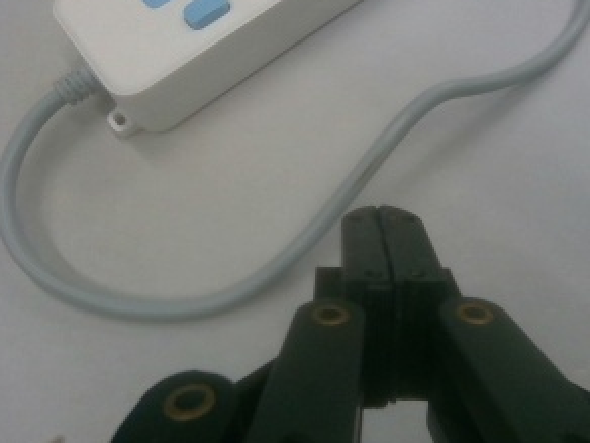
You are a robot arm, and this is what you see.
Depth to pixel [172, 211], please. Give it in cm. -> 18.5 centimetres
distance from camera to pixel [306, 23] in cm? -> 19.6 centimetres
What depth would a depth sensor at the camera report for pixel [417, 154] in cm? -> 17.7 centimetres
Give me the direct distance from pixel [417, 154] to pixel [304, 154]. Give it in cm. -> 4.7 centimetres
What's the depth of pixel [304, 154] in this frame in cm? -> 18.5 centimetres
